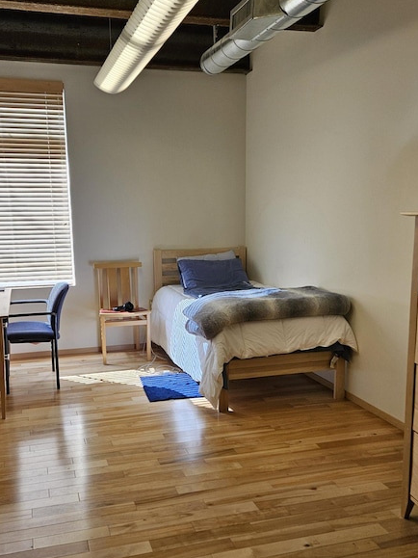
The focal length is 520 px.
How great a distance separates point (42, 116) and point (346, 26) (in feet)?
9.14

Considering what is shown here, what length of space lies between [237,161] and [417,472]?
12.9 feet

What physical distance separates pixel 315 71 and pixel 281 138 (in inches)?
28.5

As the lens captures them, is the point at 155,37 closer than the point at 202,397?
Yes

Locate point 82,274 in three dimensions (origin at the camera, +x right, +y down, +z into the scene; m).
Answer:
(-1.26, -0.05, 5.16)

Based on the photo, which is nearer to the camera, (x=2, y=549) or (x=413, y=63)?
(x=2, y=549)

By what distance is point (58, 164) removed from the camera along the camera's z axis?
505 centimetres

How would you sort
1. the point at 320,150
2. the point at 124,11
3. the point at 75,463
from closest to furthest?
the point at 75,463 → the point at 124,11 → the point at 320,150

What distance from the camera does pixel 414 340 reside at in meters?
2.33

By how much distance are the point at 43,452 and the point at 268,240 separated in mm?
3025

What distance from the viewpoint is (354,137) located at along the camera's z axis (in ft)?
12.4

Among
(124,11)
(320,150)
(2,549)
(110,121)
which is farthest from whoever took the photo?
(110,121)

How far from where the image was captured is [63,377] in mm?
4469

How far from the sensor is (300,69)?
4462 mm

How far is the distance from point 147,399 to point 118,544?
175 cm

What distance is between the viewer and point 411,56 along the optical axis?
3218 millimetres

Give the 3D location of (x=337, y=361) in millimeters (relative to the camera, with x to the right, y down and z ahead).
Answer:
(957, 622, 3945)

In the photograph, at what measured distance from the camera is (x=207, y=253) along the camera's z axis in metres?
5.51

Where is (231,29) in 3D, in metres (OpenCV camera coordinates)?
(0.15, -1.72, 3.70)

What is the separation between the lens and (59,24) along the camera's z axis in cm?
465

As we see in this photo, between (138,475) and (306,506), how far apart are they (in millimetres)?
893

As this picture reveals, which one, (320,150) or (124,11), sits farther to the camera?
(320,150)

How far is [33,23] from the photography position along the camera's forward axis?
459cm
